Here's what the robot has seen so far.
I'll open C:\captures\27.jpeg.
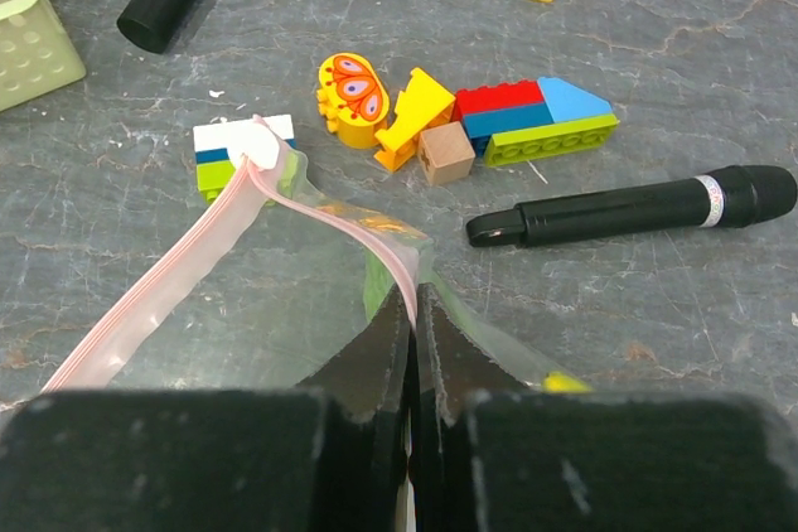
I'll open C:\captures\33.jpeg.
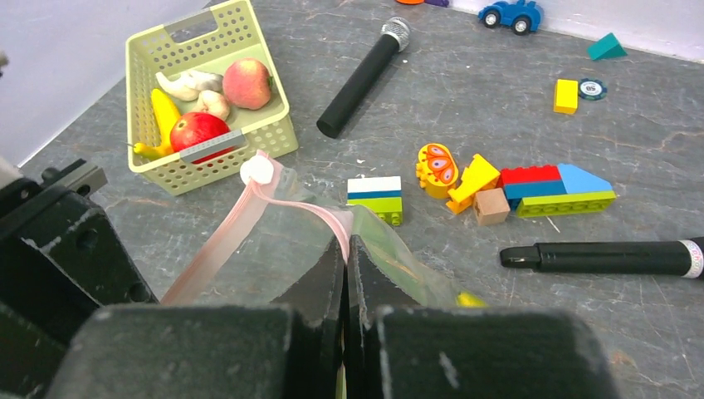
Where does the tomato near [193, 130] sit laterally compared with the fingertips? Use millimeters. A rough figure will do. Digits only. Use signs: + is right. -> -199
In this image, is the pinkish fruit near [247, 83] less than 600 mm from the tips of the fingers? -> yes
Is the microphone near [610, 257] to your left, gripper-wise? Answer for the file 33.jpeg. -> no
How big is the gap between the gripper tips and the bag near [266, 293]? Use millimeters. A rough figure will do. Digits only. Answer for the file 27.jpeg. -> 226
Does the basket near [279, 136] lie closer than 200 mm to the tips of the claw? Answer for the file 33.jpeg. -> no
